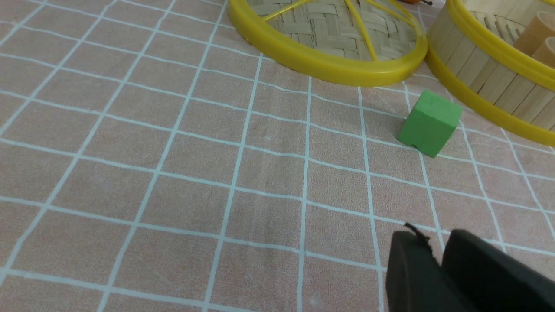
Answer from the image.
- Quick check: how far is pixel 244,224 from pixel 368,297? In mm, please.
- 84 millimetres
- Distance of pixel 25,196 from the lens? In mm, please.
- 219 millimetres
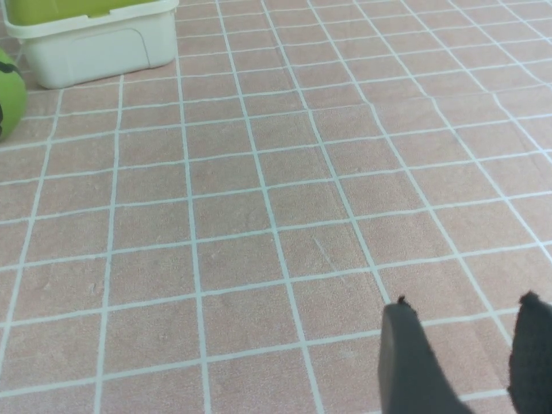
- Quick check: how far is pixel 513,194 from pixel 355,340? In mm, please.
- 154 millimetres
- Distance of pixel 45,273 from the lens? In mm, please.
- 294 millimetres
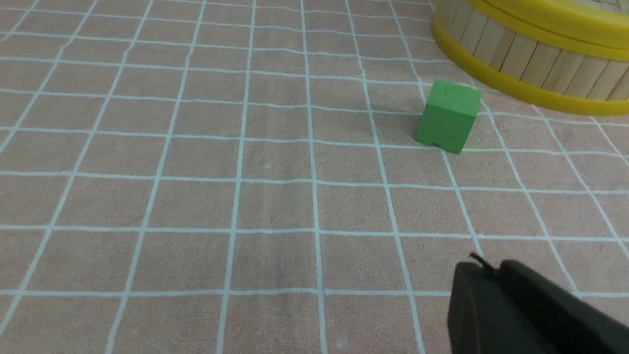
- Quick check: how far is pixel 275,17 from pixel 320,39? In mm, please.
- 53 millimetres
- Distance of pixel 254,293 from the lens? In mm, please.
- 229 millimetres
